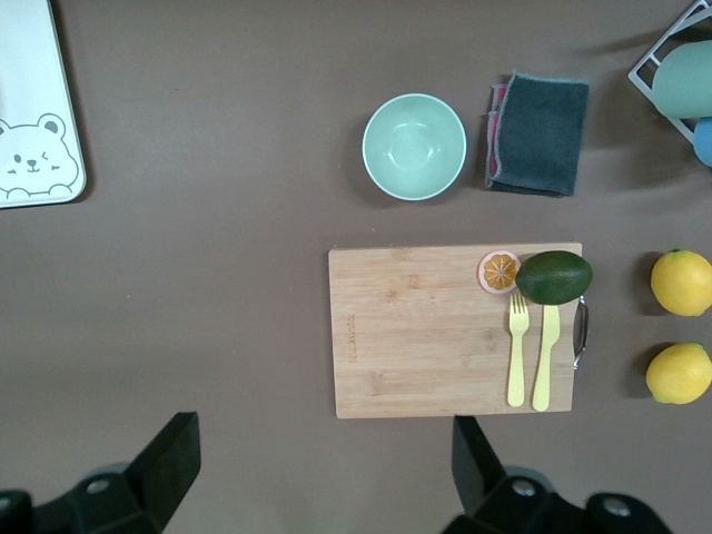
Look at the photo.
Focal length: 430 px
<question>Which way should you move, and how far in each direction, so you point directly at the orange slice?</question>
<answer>19.4 cm right, 1.6 cm up</answer>
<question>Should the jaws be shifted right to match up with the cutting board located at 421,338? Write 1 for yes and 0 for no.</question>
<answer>1</answer>
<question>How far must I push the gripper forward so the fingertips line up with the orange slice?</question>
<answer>39.5 cm</answer>
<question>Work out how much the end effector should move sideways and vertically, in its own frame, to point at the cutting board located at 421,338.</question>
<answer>9.9 cm right, 8.3 cm down</answer>
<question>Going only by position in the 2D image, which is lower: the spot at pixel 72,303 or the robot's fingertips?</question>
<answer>the robot's fingertips</answer>
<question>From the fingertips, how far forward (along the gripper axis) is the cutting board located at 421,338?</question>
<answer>41.0 cm</answer>
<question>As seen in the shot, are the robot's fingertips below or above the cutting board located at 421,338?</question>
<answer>below</answer>
